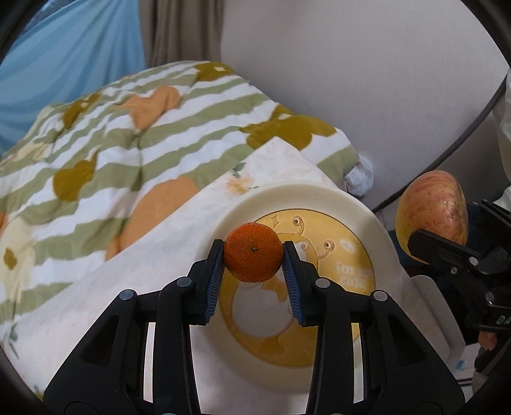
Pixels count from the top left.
Seen through the back of a slide of this image, which side holds the floral cloth at column 160, row 255, left or right?
A: right
B: left
A

Where would you grab the floral cloth at column 160, row 255, its left or right side, to pull it in toward the middle of the image?
A: right
B: left
A

